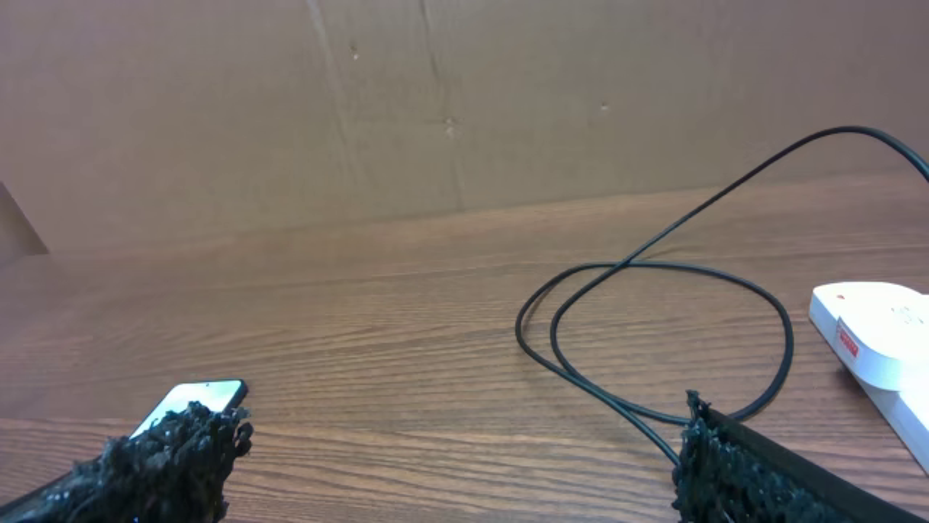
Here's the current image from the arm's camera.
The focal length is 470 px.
left/right shift for the white plug block at pixel column 868, row 314 ... Right 24.6 centimetres
distance from fingertips to the phone at pixel column 221, row 394 ... 36.6 centimetres
the white plug block at pixel column 868, row 314 depth from viewpoint ... 28.2 centimetres
